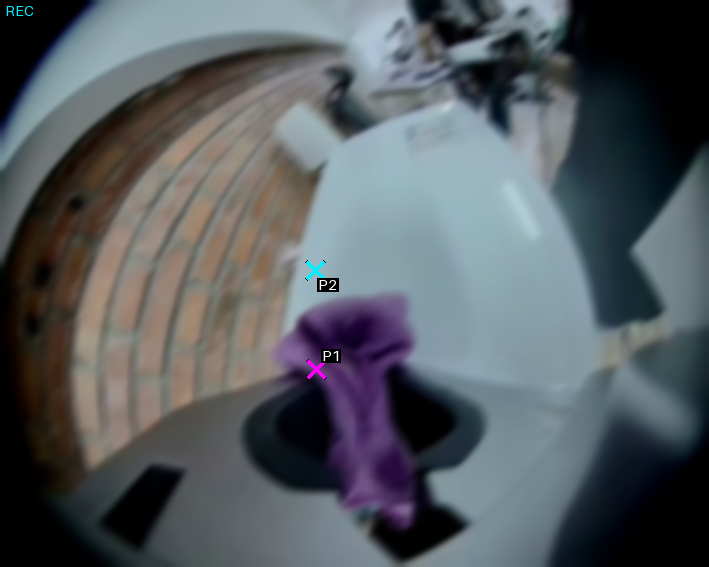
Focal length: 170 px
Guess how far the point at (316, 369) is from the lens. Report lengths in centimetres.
The point at (316, 369) sits about 8.4 centimeters away.
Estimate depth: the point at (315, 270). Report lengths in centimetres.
20.9 centimeters.
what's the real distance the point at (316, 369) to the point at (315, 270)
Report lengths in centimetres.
Just about 14.3 centimeters.
